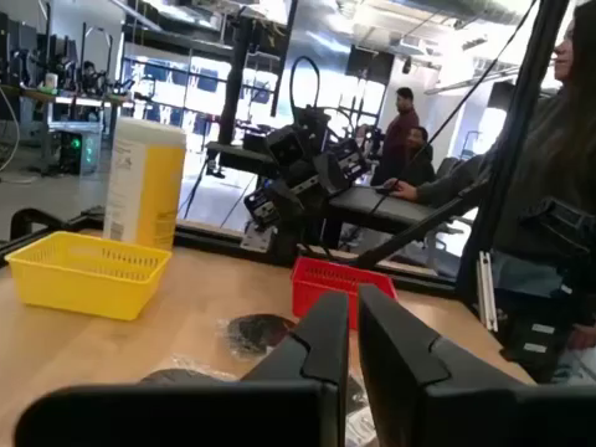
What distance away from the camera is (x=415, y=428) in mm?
62

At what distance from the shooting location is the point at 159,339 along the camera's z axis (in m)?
0.450

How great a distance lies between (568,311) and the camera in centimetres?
77.3

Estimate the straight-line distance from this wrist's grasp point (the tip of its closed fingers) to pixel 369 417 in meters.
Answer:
0.305

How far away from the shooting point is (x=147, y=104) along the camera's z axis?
4325mm

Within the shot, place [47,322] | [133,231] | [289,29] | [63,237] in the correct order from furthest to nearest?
1. [289,29]
2. [133,231]
3. [63,237]
4. [47,322]

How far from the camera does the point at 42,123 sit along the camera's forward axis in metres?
3.967

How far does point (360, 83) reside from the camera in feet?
14.595

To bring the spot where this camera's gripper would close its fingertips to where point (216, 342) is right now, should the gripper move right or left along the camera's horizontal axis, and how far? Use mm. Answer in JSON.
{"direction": "left", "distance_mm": 108}

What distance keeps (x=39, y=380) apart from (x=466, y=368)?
401mm

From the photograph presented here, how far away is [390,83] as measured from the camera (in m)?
4.501

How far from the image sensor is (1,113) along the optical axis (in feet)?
12.584

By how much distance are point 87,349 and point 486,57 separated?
4.913m

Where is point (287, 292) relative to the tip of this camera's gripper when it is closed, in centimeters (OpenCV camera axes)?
(-3.0, 9.0, 53.7)

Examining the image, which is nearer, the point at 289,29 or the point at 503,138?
the point at 503,138

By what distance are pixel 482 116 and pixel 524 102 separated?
12.840 ft

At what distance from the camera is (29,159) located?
4072 millimetres

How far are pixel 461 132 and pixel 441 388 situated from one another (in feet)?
15.375

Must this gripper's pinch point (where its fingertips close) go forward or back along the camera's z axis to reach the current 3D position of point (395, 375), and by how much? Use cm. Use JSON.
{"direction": "back", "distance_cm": 3.8}

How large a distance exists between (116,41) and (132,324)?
4614 millimetres

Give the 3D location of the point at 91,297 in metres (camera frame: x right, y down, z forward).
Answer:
(-0.232, 0.083, 0.457)

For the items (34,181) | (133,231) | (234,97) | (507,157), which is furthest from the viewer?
(34,181)

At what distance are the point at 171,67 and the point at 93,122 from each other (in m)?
1.027

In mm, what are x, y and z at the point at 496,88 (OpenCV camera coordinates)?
(2063, -1402, 4099)

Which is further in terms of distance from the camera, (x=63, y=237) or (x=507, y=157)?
(x=507, y=157)

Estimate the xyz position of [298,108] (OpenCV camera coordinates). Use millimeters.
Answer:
(2, -182, 641)

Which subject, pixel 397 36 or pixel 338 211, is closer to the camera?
pixel 338 211
